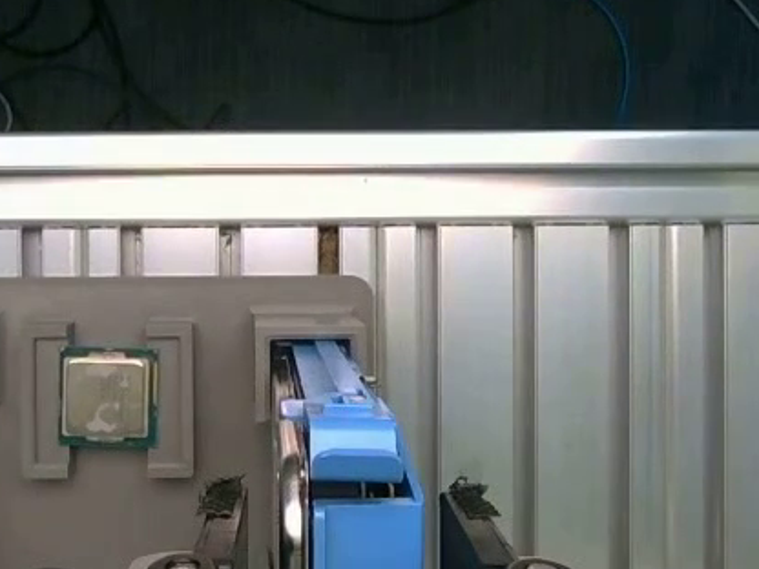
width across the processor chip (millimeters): 36
